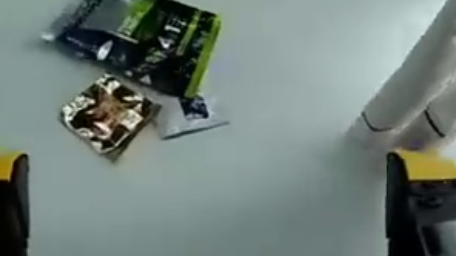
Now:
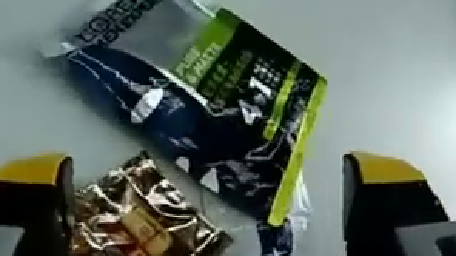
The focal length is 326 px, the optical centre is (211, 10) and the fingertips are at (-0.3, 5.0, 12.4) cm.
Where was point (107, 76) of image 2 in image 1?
[80, 41]
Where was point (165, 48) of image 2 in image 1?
[110, 21]
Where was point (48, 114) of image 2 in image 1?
[53, 67]
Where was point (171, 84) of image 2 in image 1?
[115, 37]
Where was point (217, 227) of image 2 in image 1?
[154, 101]
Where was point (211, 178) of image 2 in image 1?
[146, 78]
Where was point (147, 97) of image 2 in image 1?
[103, 46]
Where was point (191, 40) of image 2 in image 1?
[126, 14]
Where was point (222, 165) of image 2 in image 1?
[152, 71]
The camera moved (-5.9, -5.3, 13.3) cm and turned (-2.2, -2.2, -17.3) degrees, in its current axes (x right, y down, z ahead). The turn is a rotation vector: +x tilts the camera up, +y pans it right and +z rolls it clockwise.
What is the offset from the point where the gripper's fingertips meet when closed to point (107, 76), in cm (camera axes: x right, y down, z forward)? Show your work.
Match in image 1: (80, 41)
Lens distortion: small
With the camera's turn undone = (80, 41) rotated by (2.2, 2.2, 17.3) degrees = (93, -10)
Disparity in y = -10 - 76 = -86 px
Pixels from centre = -10 - 10 = -20 px
Depth = (focal length * move down - pixels from centre * move ahead) / disparity = (326 * (-5.3) - (-20) * 13.3) / (-86) = (-1727.8 - (-266)) / (-86) = -1461.8 / (-86) = 17.0 cm
Right of the camera ≈ -5.7 cm
Down from the camera ≈ 3.6 cm
From the fingertips = (right, down, depth) - fingertips = (-5.7, 3.6, 17.0) - (-0.3, 5.0, 12.4) = (-5.4, -1.4, 4.6) cm
Between the fingers? no
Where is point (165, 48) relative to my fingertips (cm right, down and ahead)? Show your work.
Match in image 1: (110, 21)
Lens distortion: small
With the camera's turn undone = (110, 21) rotated by (2.2, 2.2, 17.3) degrees = (126, -20)
Disparity in y = -20 - 48 = -68 px
Pixels from centre = -20 - 10 = -30 px
Depth = (focal length * move down - pixels from centre * move ahead) / disparity = (326 * (-5.3) - (-30) * 13.3) / (-68) = (-1727.8 - (-399)) / (-68) = -1328.8 / (-68) = 19.5 cm
Right of the camera = (x - centre x) * depth / focal length = (165 - 211) * 19.5 / 326 = -2.8 cm
Down from the camera = (y - centre y) * depth / focal length = (48 - 10) * 19.5 / 326 = 2.3 cm
From the fingertips = (right, down, depth) - fingertips = (-2.8, 2.3, 19.5) - (-0.3, 5.0, 12.4) = (-2.5, -2.7, 7.1) cm
Between the fingers? no
